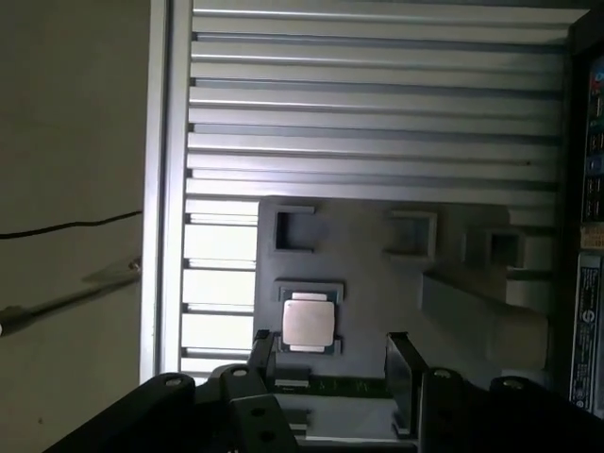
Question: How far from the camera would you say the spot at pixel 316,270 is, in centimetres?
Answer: 32.1 cm.

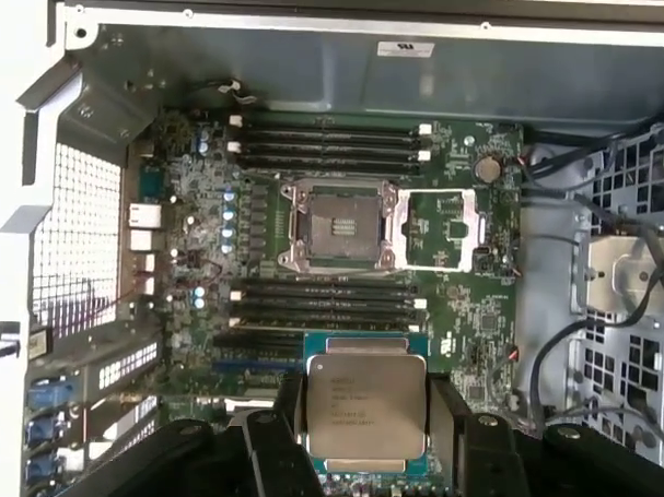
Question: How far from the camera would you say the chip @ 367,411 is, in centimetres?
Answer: 15.4 cm.

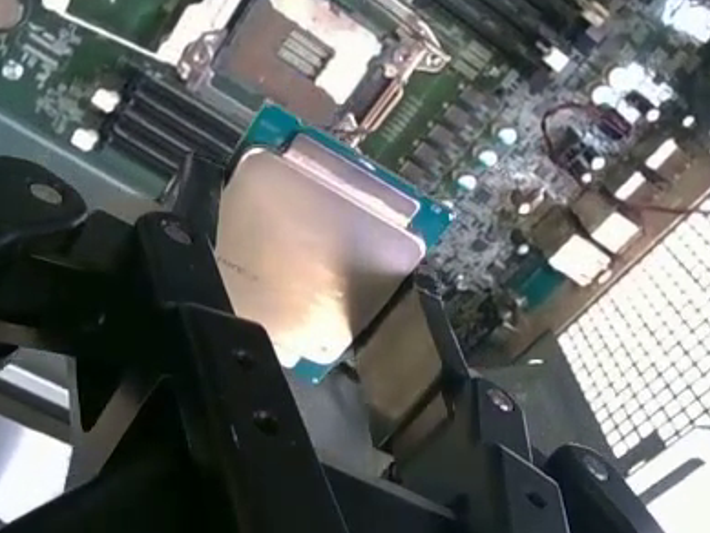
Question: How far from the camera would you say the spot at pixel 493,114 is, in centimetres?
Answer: 32.1 cm.

